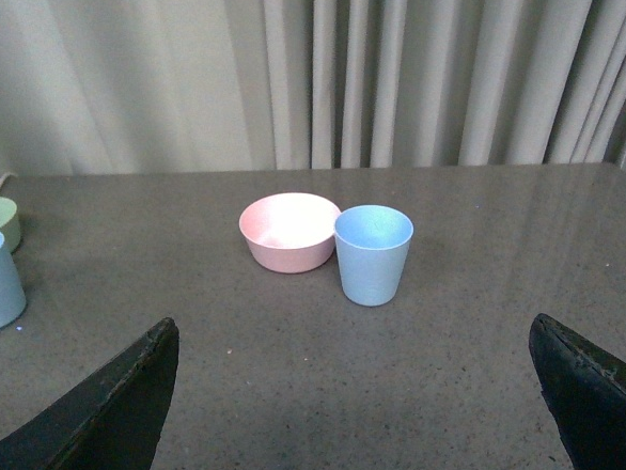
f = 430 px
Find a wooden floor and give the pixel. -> not in the image
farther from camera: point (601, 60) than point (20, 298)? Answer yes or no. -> yes
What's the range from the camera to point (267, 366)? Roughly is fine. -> 376 mm
